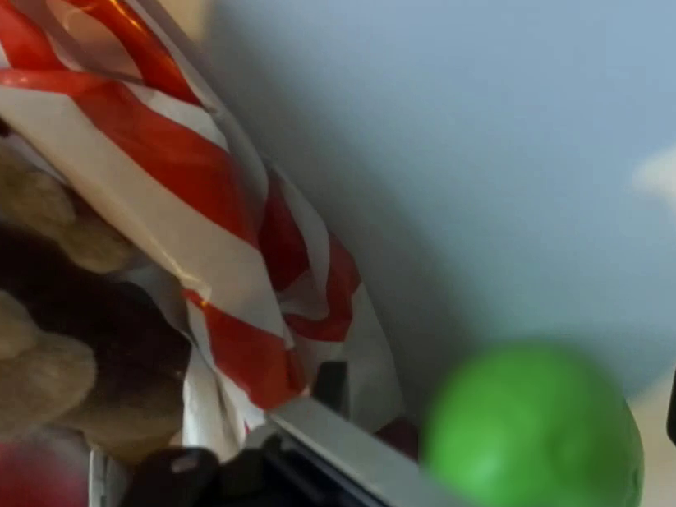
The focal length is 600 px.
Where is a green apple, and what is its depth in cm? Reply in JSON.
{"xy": [536, 435], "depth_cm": 18.5}
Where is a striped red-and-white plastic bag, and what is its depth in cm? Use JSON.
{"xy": [149, 148], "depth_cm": 16.0}
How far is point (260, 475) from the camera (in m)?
0.11
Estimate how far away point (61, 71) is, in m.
0.17
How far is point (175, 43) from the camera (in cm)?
20.2
